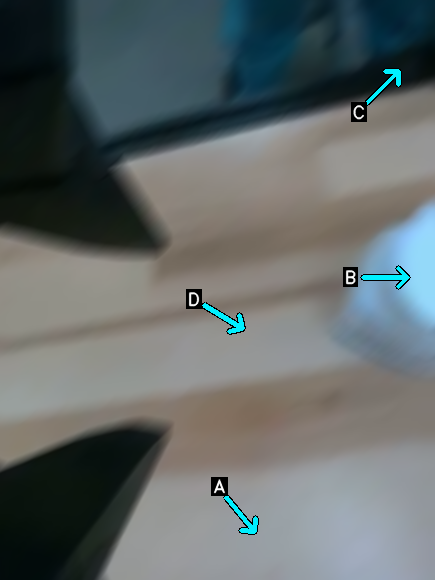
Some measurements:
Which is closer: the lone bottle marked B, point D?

the lone bottle marked B

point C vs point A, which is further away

point C

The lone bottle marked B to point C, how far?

16.5 centimeters

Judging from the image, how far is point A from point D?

9.4 centimeters

